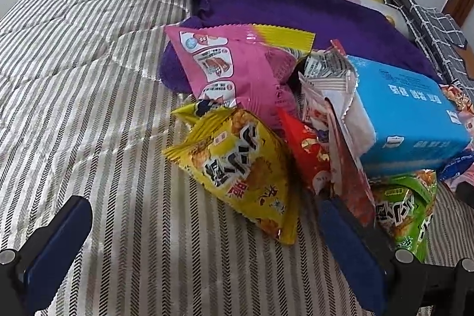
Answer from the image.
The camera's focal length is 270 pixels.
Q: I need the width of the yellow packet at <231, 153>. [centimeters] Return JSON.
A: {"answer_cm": 4.5}
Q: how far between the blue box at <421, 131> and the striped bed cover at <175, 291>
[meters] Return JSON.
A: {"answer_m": 0.190}
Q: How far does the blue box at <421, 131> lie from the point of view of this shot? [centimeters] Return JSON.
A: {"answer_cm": 14.9}
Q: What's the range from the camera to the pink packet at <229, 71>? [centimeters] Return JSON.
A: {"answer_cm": 15.3}
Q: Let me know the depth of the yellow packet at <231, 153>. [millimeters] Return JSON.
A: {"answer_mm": 132}
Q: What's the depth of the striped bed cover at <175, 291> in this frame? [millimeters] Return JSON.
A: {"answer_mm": 120}
